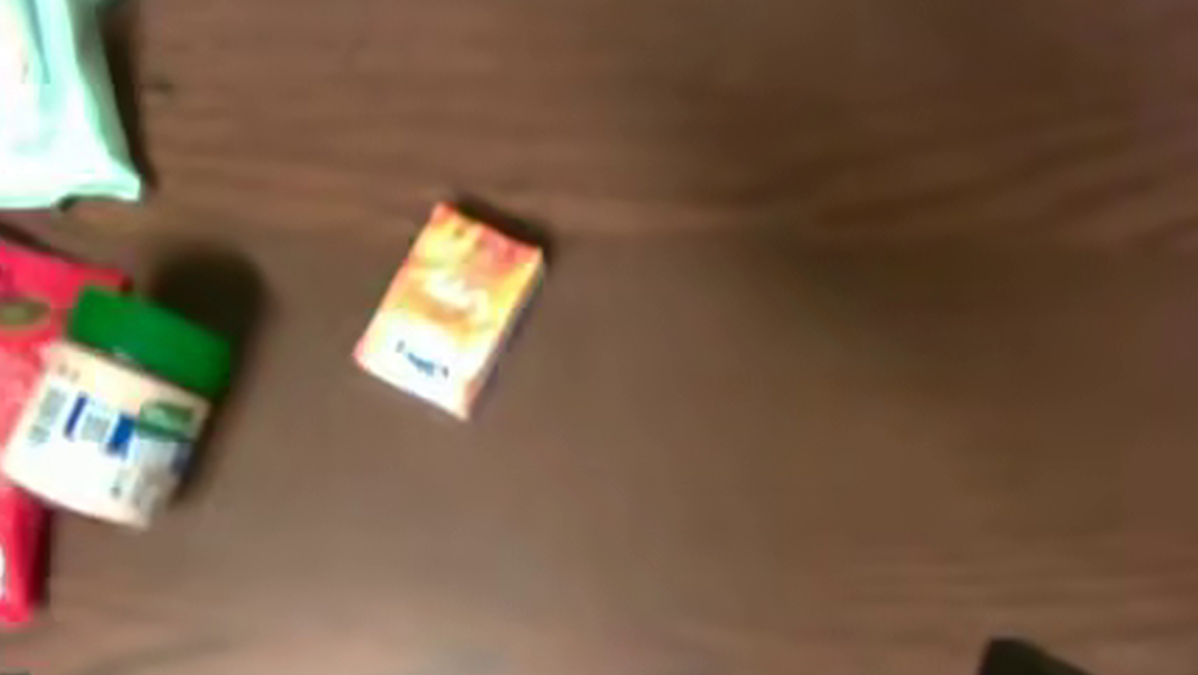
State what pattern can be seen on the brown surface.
Streaky wood grain
How about the orange box @ (452, 306), does it exceed 3.7 cm across?
yes
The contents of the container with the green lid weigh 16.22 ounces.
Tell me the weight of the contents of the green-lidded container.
The contents of the green-lidded container weigh 16.22 ounces.
depth from camera for the orange box @ (452, 306)
Tell me briefly.
Roughly 36.8 cm from the viewpoint.
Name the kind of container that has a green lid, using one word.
Jar
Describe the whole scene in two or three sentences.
A small orange and yellow box lies on a brown wooden surface. To its left, a pale container with a green lid rests by a red package, and part of a mint-green package shows in the upper left corner. The picture is blurry, and much of the surface on the right is empty.
